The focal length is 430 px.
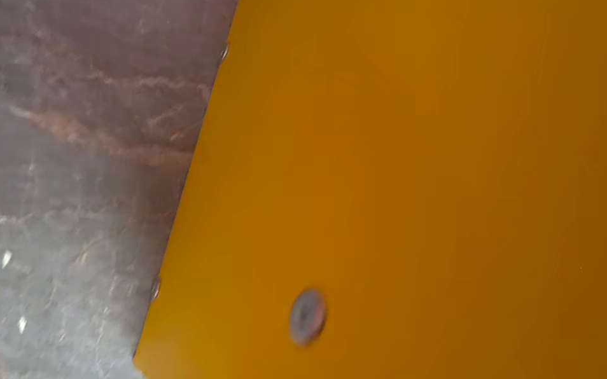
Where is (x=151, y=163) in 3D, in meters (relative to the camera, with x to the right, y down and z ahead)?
(-0.080, -0.013, 0.215)

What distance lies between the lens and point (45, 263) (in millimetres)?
179

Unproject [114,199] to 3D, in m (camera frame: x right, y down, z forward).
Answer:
(-0.095, 0.004, 0.202)

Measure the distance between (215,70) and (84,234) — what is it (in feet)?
0.369

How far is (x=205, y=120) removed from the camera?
23.2 centimetres

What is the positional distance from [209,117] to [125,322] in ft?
0.361

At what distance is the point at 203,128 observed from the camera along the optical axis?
23.3 cm

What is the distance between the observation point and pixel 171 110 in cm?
22.6

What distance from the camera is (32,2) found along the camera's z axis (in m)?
0.194

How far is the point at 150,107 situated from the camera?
0.720 feet

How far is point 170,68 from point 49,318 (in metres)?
0.136

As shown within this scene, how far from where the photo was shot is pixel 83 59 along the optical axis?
204 mm

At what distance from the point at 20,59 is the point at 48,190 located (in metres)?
0.060

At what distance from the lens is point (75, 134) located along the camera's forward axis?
196 mm

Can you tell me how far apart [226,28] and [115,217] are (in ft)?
0.399

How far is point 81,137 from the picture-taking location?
19.7 centimetres

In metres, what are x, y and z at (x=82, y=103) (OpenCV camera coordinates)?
(-0.110, -0.040, 0.200)
